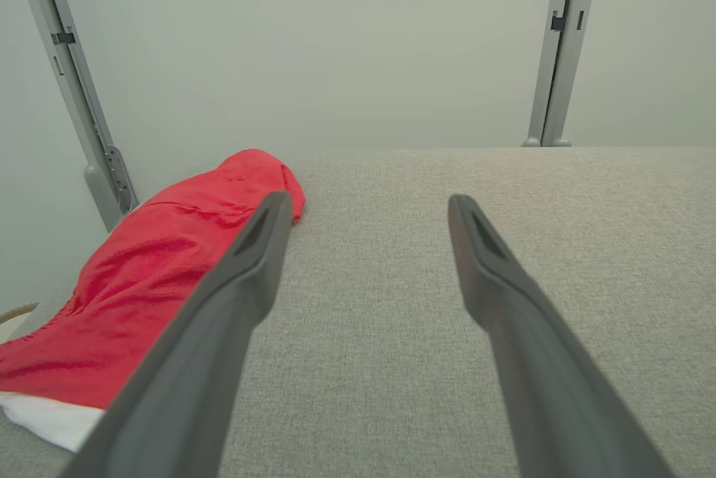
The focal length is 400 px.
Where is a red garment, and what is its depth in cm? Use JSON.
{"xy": [68, 364], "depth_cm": 22.5}
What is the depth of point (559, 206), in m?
0.370
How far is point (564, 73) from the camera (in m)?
0.807
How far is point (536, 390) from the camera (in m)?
0.060
